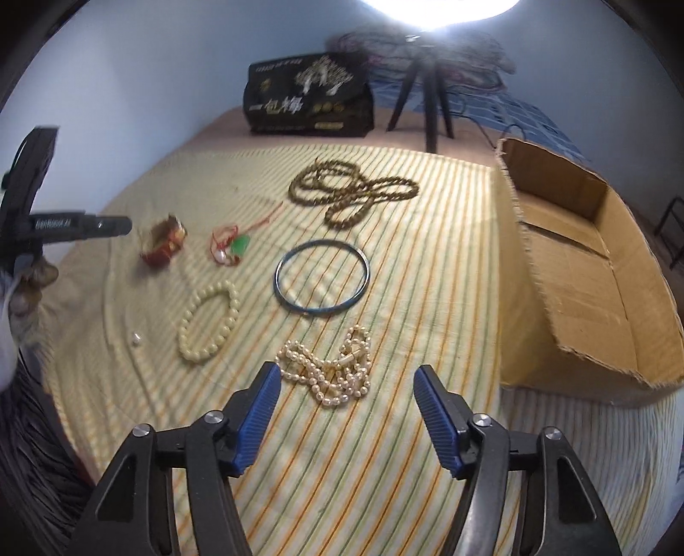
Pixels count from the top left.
Let me know whether the spot at (399, 300) is farther from the camera than 10 centimetres. Answer yes or no.
Yes.
depth check: the spot at (329, 395) vs the spot at (426, 477), which is farther
The spot at (329, 395) is the more distant one.
Please tell me the depth of the spot at (257, 438) as seen from the camera. In centimeters, please.
7.9 centimetres, roughly.
From where this photo was taken, how far away is the spot at (465, 137) (centimeters)?
The depth is 37.3 centimetres.
I want to know how far the spot at (522, 108) is from the camera. In centimeters, please.
The spot at (522, 108) sits about 73.6 centimetres away.
How far does the camera sit from the spot at (547, 231) (centimeters)?
I'd say 20.3 centimetres.
How far is the spot at (257, 438) located from the spot at (465, 137) (centimeters)?
About 51.1 centimetres apart.
If I drew a straight line from the spot at (329, 395) to the spot at (426, 477), how long would it be (centimeters)?
Around 7.3 centimetres, point to point.
